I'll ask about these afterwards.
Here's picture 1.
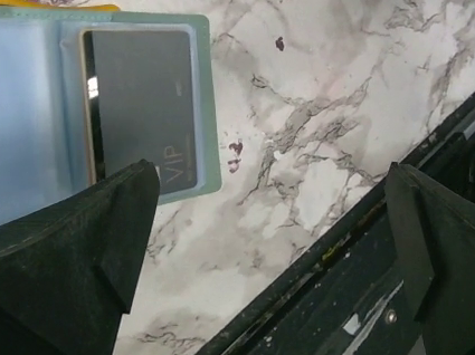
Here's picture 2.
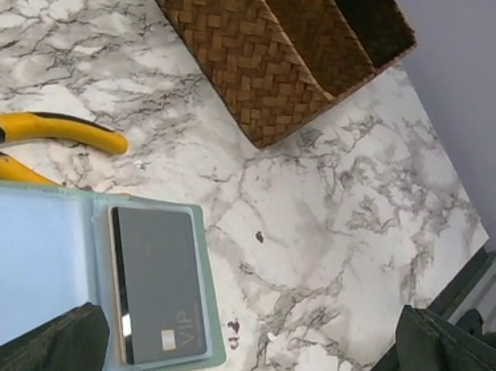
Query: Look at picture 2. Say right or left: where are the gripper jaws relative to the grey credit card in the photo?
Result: right
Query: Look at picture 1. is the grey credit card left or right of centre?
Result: left
